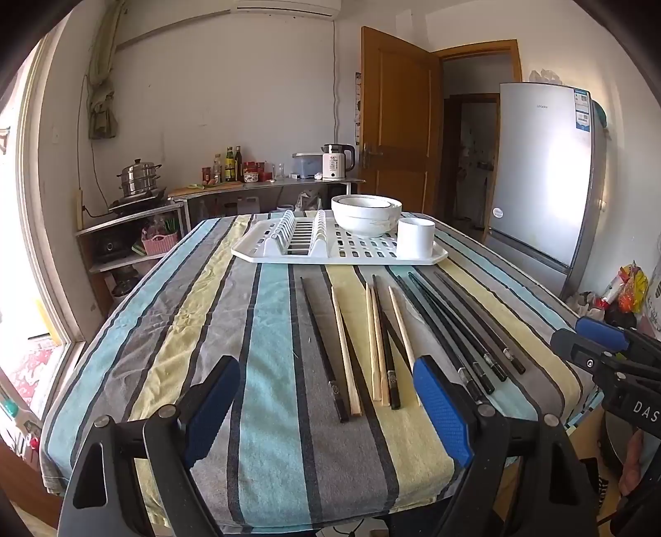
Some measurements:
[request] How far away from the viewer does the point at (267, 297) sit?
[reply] It's roughly 321 millimeters from the lens.
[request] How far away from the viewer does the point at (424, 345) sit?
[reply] It's roughly 243 millimeters from the lens.
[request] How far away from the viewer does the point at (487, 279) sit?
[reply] It's roughly 394 millimeters from the lens.
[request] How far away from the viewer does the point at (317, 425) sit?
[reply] It's roughly 159 millimeters from the lens.
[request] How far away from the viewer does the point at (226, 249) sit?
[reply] It's roughly 479 millimeters from the lens.
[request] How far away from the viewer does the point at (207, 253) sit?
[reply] It's roughly 466 millimeters from the lens.
